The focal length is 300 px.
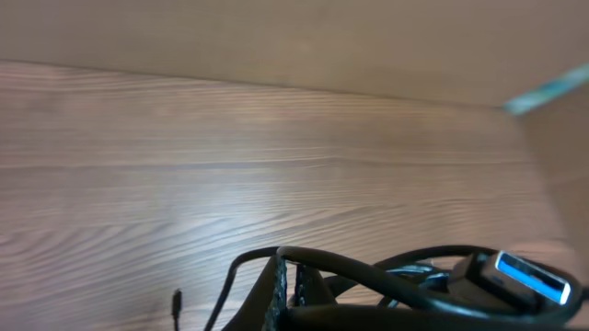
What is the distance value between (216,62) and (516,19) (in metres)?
0.539

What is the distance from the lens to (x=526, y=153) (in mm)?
841

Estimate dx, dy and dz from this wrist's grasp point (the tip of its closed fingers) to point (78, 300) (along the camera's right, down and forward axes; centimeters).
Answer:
(-26.9, 13.4, 27.3)

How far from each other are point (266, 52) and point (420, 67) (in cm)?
33.0

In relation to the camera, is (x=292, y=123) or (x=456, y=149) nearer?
(x=292, y=123)

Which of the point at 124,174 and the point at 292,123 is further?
the point at 292,123

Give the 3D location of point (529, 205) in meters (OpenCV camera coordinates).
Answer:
(0.604, 0.102, 0.764)

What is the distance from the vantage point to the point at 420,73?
639 mm

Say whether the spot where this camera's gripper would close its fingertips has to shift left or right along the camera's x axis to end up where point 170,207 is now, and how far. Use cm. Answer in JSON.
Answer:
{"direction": "left", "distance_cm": 18.5}

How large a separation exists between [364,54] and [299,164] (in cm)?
23.7

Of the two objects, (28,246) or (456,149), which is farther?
(456,149)

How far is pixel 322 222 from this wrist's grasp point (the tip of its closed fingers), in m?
0.442

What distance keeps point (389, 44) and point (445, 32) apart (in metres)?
0.101

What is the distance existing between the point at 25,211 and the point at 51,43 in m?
0.234

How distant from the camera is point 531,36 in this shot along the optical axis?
1.913 ft

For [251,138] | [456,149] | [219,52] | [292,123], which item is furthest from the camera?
[456,149]

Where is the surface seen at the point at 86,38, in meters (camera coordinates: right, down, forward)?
(-0.295, -0.181, 0.418)

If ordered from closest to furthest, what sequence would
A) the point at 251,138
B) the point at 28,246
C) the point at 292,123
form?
the point at 28,246 → the point at 251,138 → the point at 292,123

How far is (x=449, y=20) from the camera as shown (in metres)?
0.504

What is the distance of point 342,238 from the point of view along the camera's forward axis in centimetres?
53.3

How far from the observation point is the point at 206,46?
47.1 centimetres

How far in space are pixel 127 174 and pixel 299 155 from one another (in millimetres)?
284

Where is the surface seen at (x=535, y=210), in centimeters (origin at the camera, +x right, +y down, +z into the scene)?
(62.0, 11.5, 76.5)

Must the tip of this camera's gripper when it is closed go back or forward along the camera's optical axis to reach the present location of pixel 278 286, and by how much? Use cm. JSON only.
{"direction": "back", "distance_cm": 2.3}

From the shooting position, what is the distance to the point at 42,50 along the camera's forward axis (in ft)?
1.397

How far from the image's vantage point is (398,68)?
2.006 ft

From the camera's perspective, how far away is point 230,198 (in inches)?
19.05
